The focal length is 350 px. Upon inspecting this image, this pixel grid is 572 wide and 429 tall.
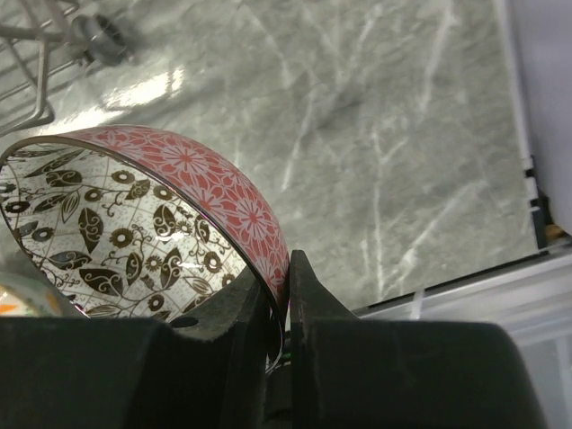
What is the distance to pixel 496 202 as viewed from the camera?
29.7 centimetres

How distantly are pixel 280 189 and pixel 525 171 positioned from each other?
21.7cm

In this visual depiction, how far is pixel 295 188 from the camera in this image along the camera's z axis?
0.301 metres

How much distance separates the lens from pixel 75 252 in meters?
0.157

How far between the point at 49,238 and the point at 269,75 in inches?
7.42

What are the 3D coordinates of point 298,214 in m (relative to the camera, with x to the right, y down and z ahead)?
(0.011, 0.000, 0.310)

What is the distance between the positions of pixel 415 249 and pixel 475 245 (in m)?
0.053

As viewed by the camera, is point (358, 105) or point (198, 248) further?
point (358, 105)

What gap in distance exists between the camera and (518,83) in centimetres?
27.0

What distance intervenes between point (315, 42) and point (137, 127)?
187 mm

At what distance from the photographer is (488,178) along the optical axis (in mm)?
289

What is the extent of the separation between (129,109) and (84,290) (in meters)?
0.175

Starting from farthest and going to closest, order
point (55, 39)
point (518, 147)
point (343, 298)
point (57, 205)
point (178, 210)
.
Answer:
point (343, 298) → point (518, 147) → point (55, 39) → point (178, 210) → point (57, 205)

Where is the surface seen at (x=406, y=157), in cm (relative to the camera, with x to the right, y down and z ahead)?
(9.8, -4.6, 28.7)

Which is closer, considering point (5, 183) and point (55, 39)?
point (5, 183)

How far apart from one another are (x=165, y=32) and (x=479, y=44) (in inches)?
9.15

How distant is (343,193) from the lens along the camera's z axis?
0.301 m

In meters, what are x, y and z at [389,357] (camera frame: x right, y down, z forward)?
(0.009, 0.013, 0.031)

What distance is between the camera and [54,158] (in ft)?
0.428

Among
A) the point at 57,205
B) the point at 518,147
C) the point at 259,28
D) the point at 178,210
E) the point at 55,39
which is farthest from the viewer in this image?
the point at 518,147

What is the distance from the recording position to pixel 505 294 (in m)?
0.327

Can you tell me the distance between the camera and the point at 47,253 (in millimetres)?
150

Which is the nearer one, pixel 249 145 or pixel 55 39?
pixel 55 39
